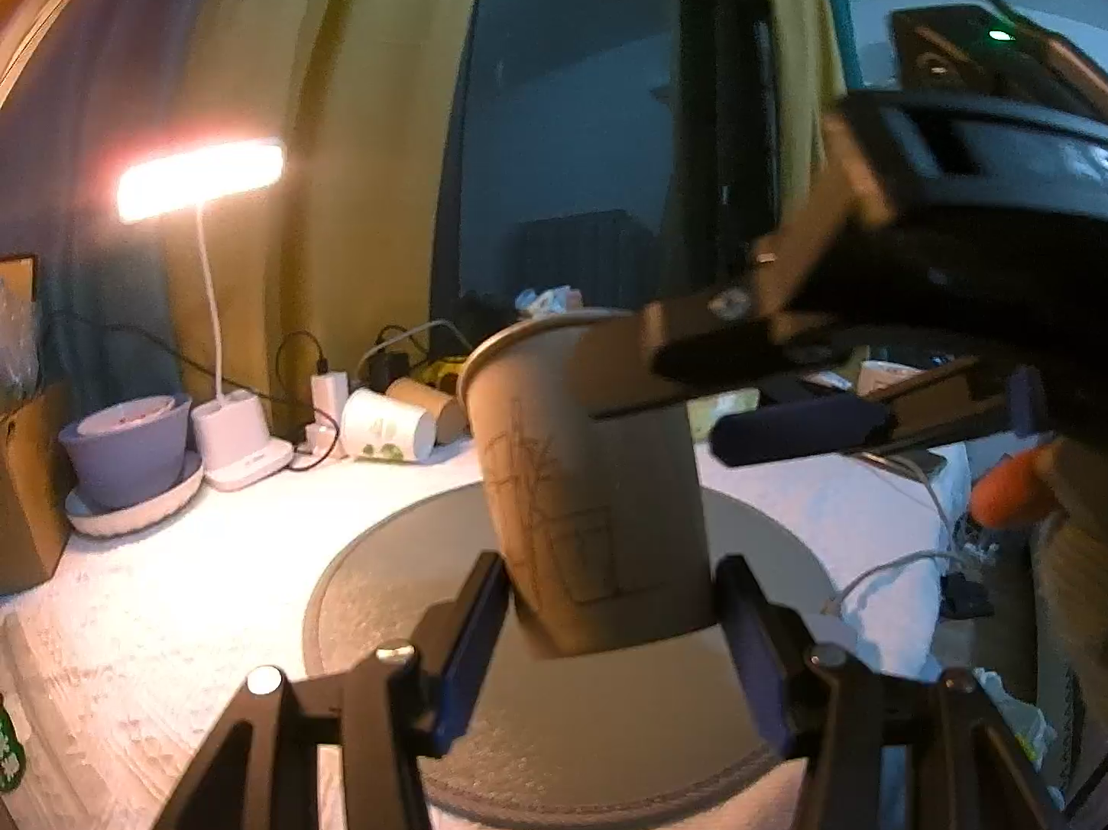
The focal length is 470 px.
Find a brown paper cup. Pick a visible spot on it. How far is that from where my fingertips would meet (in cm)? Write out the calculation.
Where the fingertips would meet: pixel (607, 570), depth ≈ 13.1 cm
Brown paper cup: pixel (592, 503), depth ≈ 10.2 cm
Ahead = object depth − fingertip depth = 10.2 − 13.1 = -2.9 cm
Right of the fingertips ≈ -0.3 cm
Down from the fingertips ≈ -2.3 cm
Distance = √(ahead² + right² + down²) = √((-2.9)² + (-0.3)² + (-2.3)²) = 3.7 cm
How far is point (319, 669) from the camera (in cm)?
17.6
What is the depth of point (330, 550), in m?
0.280
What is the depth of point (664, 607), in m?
0.099
